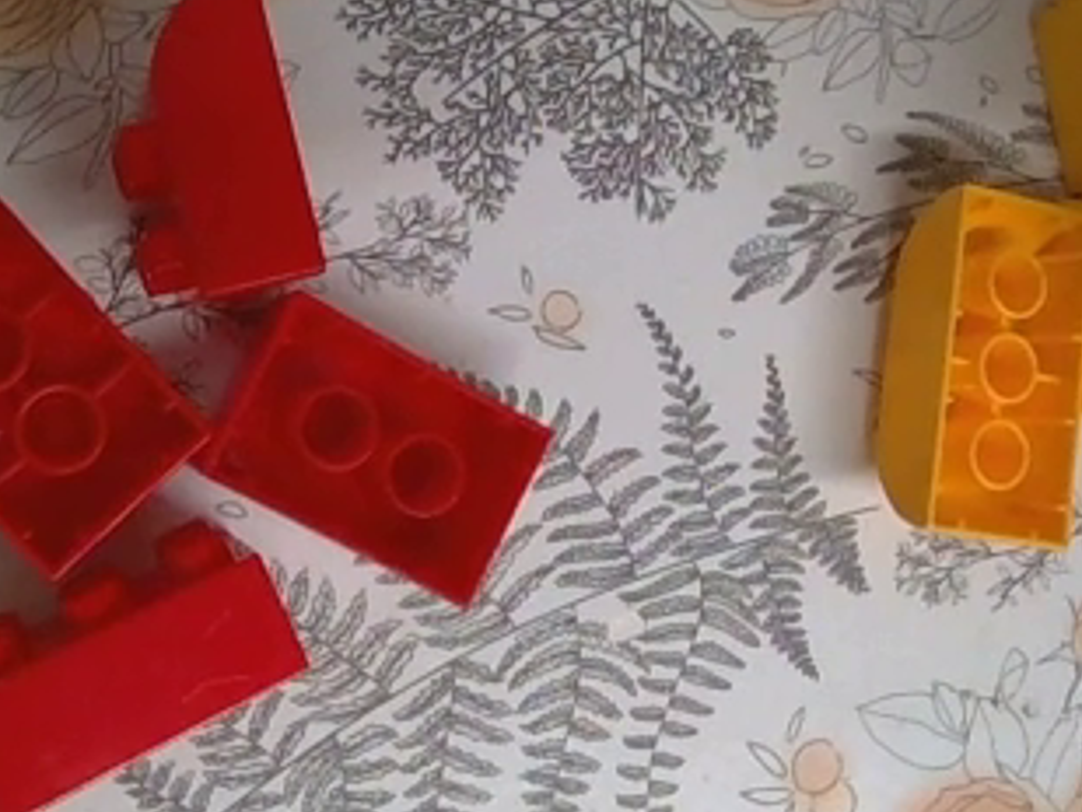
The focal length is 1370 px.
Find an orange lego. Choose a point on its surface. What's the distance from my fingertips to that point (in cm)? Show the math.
Where the fingertips would meet: pixel (496, 788), depth ≈ 9.4 cm
Orange lego: pixel (999, 267), depth ≈ 25.6 cm
Forward = object depth - fingertip depth = 25.6 - 9.4 = 16.2 cm
Right of the fingertips ≈ 9.8 cm
Down from the fingertips ≈ -3.8 cm
Distance = √(forward² + right² + down²) = √(16.2² + 9.8² + (-3.8)²) = 19.3 cm
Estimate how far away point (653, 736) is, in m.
0.248
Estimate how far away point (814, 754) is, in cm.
25.7
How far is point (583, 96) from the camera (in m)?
0.252
